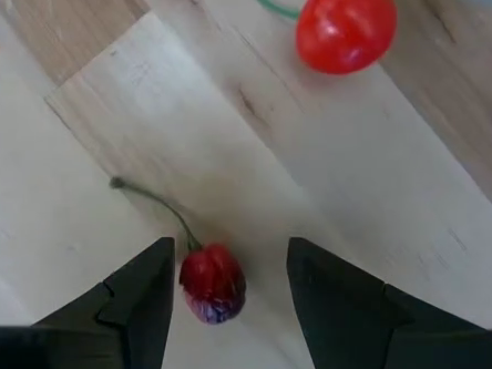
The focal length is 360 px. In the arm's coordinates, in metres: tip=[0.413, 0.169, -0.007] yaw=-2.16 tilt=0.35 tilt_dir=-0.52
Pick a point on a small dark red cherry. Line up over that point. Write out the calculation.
Small dark red cherry: pixel (211, 284)
Spot straight below the gripper: (238, 256)
Error right in the image ≈ -0.008 m
Error up in the image ≈ -0.006 m
Image right, in the arm's axes = (cos(yaw), sin(yaw)) = (cos(-2.16), sin(-2.16)) = (-0.556, -0.831)
Image up, in the arm's axes = (-sin(yaw), cos(yaw)) = (0.831, -0.556)
Move = error right × image right + error up × image up = -0.008 × (-0.556, -0.831) + (-0.006) × (0.831, -0.556) = (-0.001, 0.010) m
Goal = tip + move = (0.413, 0.169) + (-0.001, 0.010) = (0.412, 0.179) m
Distance to move = √((-0.001)² + 0.010²) = 0.010 m
Lined up already (within 0.02 m)? 0.010 < 0.02, so yes
